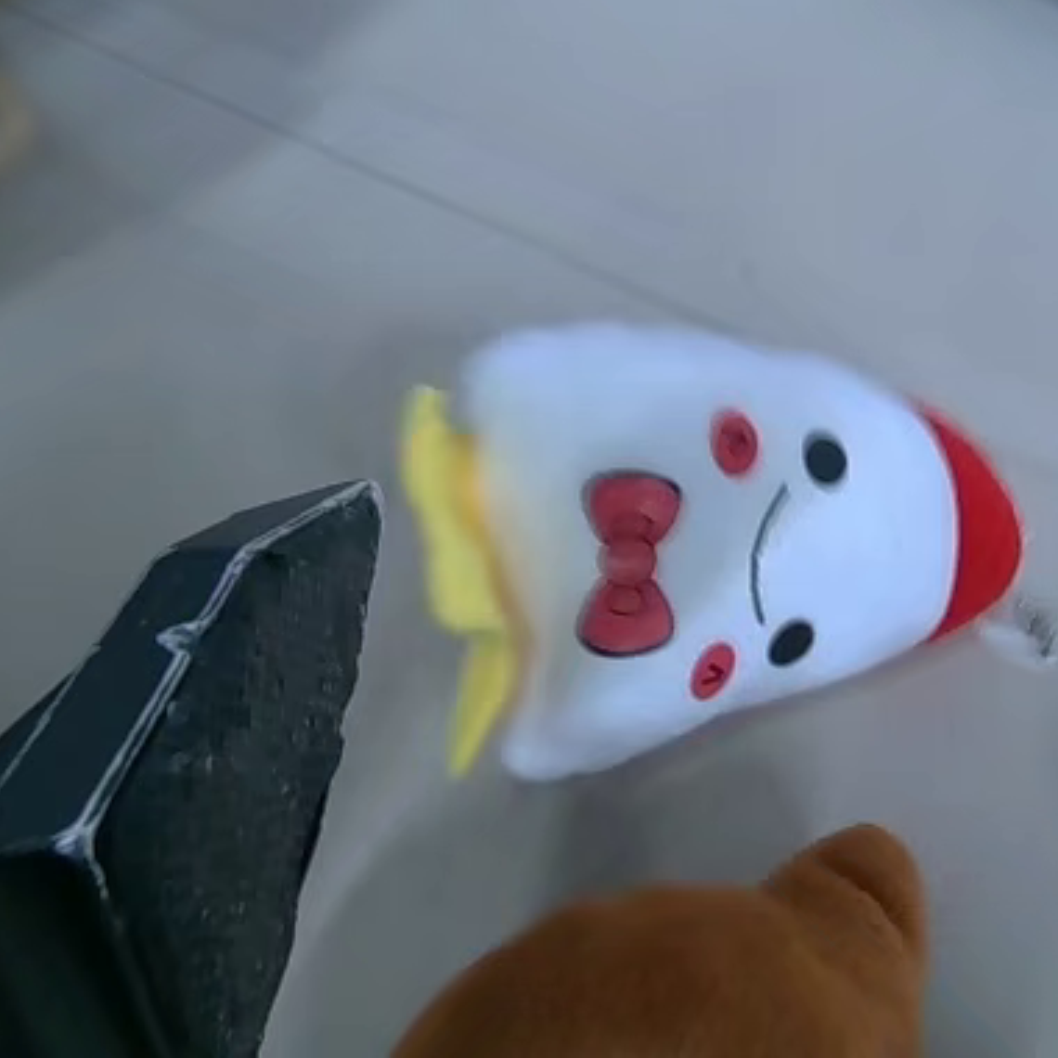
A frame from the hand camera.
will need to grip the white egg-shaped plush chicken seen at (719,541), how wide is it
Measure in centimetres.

About 6.1 cm across.

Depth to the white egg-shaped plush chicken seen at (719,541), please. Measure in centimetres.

About 16.0 cm.

